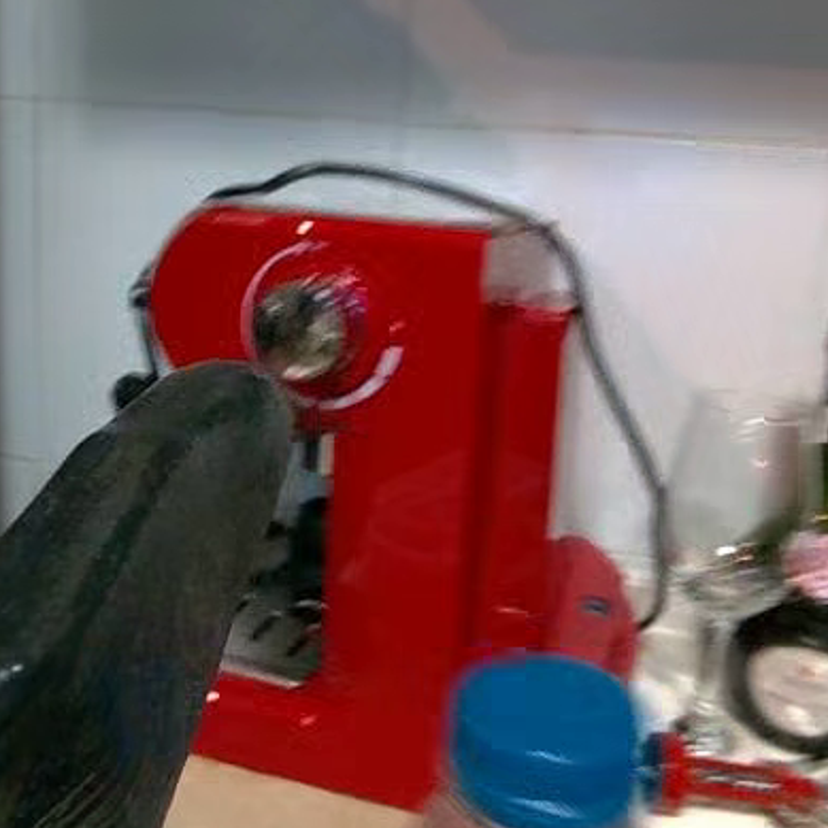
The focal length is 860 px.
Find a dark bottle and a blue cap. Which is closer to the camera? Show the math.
Dark bottle: pixel (814, 650), depth ≈ 44.2 cm
Blue cap: pixel (543, 739), depth ≈ 13.0 cm
Compare the depths: 13.0 < 44.2
Closer to the camera: blue cap
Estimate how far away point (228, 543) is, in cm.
8.0
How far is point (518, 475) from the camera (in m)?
0.418
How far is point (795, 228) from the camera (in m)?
0.542
